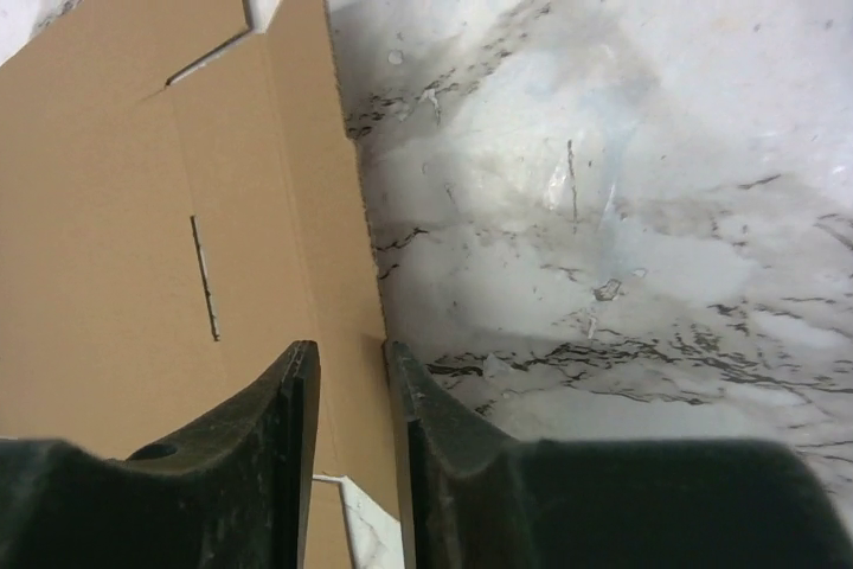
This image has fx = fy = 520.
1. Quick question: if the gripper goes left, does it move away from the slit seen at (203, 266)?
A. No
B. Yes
A
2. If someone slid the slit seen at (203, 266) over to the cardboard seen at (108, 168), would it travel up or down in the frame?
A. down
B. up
B
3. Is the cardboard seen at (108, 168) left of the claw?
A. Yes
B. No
A
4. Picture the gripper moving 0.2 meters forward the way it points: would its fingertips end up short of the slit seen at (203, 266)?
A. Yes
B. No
B
